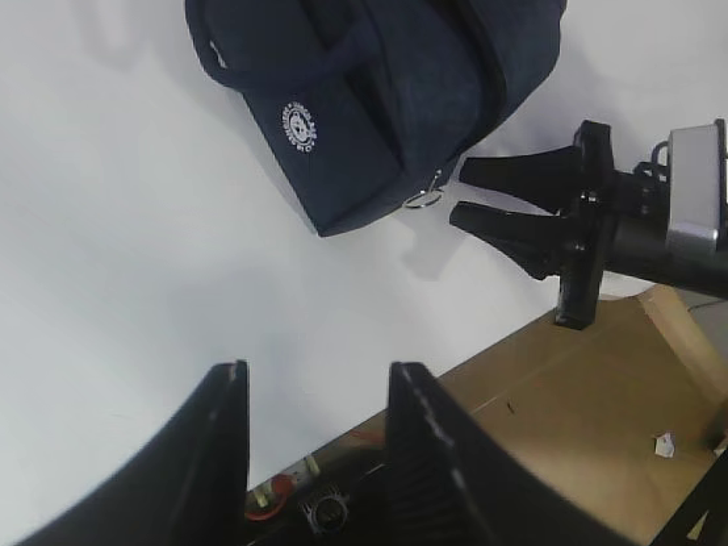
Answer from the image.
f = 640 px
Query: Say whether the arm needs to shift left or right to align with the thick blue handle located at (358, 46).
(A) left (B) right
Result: B
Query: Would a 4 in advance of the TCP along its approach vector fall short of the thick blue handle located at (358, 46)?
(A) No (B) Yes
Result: B
